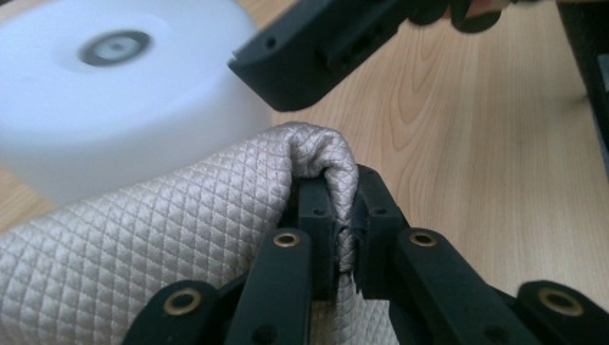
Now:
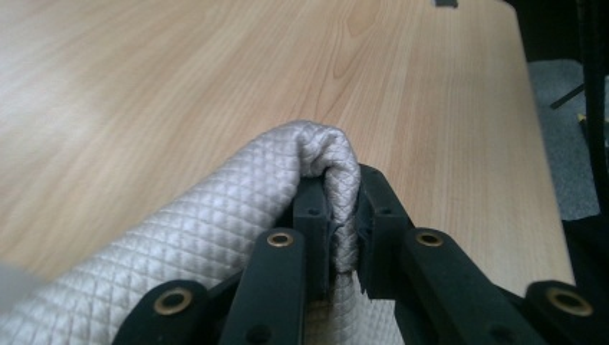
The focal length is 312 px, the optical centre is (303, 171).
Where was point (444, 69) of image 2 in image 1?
[508, 55]
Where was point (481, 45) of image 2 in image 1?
[539, 36]
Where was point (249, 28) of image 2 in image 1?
hidden
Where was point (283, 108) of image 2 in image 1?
[388, 82]
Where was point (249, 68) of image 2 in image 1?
hidden
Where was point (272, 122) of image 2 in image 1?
[382, 91]
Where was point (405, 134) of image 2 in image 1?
[481, 102]
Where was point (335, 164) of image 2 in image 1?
moved
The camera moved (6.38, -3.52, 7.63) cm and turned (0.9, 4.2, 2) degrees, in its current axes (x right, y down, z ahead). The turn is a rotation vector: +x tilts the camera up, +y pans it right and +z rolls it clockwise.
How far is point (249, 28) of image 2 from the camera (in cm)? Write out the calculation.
In image 1: hidden, so can't triangulate
Estimated depth ≈ 25.8 cm
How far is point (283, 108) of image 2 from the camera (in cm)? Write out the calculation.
In image 1: (388, 82)
Lens distortion: small
Without the rotation = (388, 82) rotated by (-0.9, -4.2, -2) degrees = (361, 86)
Parallax in x = 361 - 283 = 78 px
Pixels from centre = 361 - 303 = 58 px
Depth = (focal length * move right - pixels from centre * move ahead) / parallax = (312 * 6.38 - 58 * 7.63) / 78 = (1990.56 - 442.54) / 78 = 1548.02 / 78 = 19.8 cm
